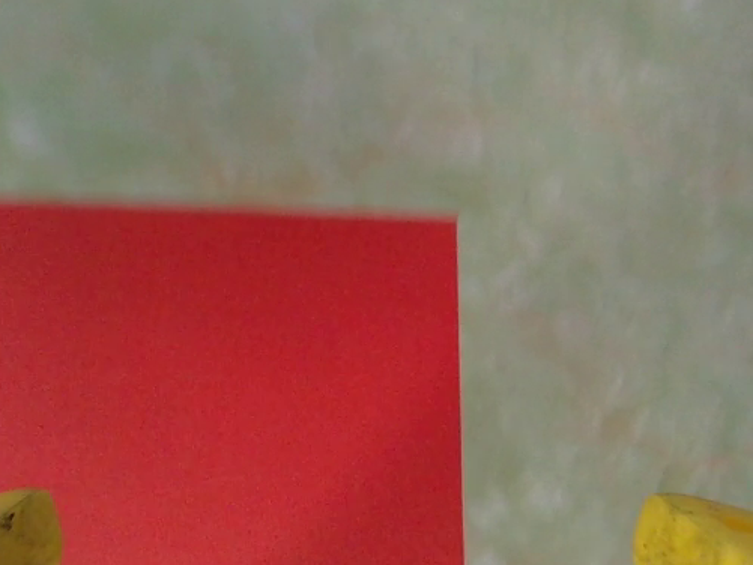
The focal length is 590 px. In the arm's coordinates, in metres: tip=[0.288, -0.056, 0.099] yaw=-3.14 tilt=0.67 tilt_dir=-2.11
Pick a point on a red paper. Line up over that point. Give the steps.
Red paper: pixel (226, 386)
Where the gripper would land: (235, 413)
Error right in the picture ≈ -0.003 m
Error up in the picture ≈ 0.008 m
Picture right, in the arm's axes = (cos(yaw), sin(yaw)) = (cos(-3.14), sin(-3.14)) = (-1.000, -0.002)
Picture up, in the arm's axes = (-sin(yaw), cos(yaw)) = (0.002, -1.000)
Move = error right * picture right + error up * picture up = -0.003 * (-1.000, -0.002) + 0.008 * (0.002, -1.000) = (0.003, -0.008) m
Goal = tip + move = (0.288, -0.056) + (0.003, -0.008) = (0.291, -0.064) m
Length of the move = sqrt(0.003^2 + (-0.008)^2) = 0.009 m
Lined up before the move (within 0.02 m)? 0.009 < 0.02, so yes
